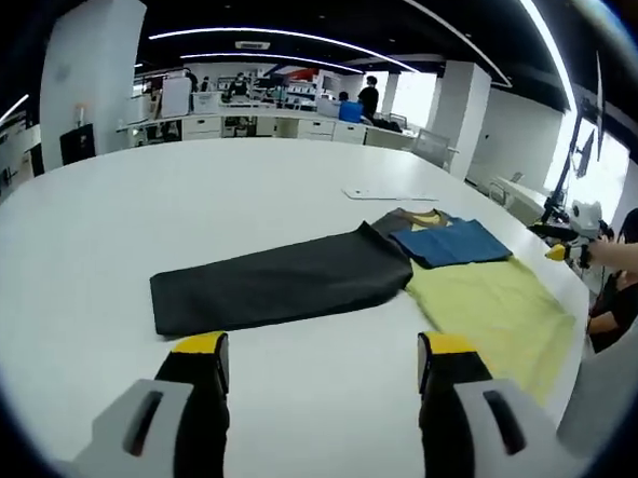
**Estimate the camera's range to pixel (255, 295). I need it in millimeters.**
Approximately 229 mm.

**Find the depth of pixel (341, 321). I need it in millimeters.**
Approximately 221 mm.

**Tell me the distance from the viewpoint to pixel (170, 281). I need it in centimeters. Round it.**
Approximately 22 cm.

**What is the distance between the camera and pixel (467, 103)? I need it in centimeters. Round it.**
Approximately 297 cm.

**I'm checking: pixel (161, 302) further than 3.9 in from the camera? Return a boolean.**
True

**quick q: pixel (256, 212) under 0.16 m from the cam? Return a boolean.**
False

